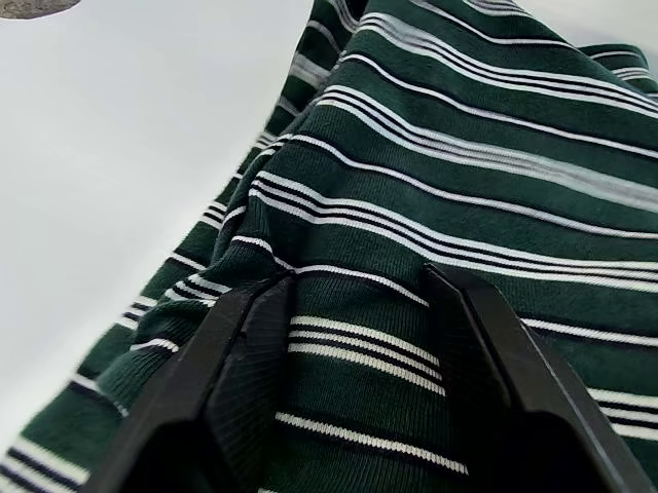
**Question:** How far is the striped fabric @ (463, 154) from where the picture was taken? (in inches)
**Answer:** 4.6 inches.

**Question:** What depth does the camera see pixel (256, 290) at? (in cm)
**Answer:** 7.7 centimeters.

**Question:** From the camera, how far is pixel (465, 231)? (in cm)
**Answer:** 10.6 centimeters.

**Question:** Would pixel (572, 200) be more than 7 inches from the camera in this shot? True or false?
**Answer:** False.

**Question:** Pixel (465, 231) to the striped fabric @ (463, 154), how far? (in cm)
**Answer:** 3.2 centimeters.

